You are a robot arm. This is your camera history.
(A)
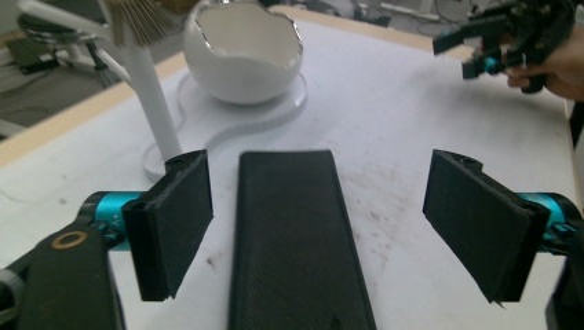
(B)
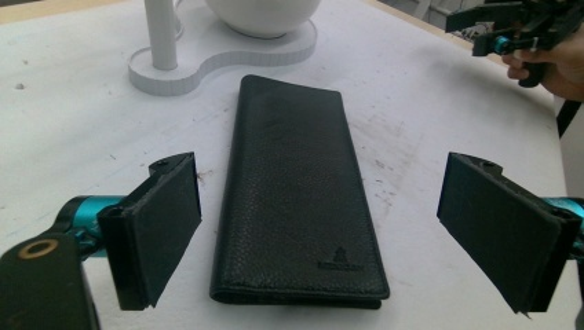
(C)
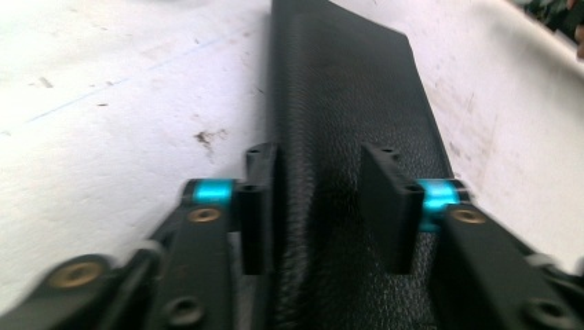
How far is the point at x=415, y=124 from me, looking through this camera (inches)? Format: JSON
{"estimate_in": 5.8}
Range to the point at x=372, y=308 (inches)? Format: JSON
{"estimate_in": 3.1}
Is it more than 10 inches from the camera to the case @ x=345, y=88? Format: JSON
{"estimate": false}
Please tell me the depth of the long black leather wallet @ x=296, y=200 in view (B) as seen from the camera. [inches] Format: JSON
{"estimate_in": 7.3}
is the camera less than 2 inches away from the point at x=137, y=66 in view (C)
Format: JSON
{"estimate": false}
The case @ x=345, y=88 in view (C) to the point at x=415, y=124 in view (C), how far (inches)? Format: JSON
{"estimate_in": 1.6}
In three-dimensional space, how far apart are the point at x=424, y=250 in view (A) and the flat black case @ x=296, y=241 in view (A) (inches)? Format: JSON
{"estimate_in": 4.2}
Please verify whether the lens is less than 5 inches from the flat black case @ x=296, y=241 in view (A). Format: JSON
{"estimate": false}
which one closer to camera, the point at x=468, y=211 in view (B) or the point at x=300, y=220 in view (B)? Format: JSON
{"estimate": "point at x=468, y=211 in view (B)"}
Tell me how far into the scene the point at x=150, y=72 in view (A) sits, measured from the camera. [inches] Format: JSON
{"estimate_in": 9.1}
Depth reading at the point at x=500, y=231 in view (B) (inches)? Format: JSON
{"estimate_in": 3.1}
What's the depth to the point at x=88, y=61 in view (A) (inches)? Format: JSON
{"estimate_in": 64.2}
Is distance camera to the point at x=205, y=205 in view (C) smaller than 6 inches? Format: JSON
{"estimate": true}
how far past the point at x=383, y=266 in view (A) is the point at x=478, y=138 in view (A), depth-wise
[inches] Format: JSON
{"estimate_in": 4.5}
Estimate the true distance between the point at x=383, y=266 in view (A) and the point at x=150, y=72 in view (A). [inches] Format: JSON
{"estimate_in": 9.3}
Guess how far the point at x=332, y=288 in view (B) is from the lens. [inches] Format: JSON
{"estimate_in": 6.0}
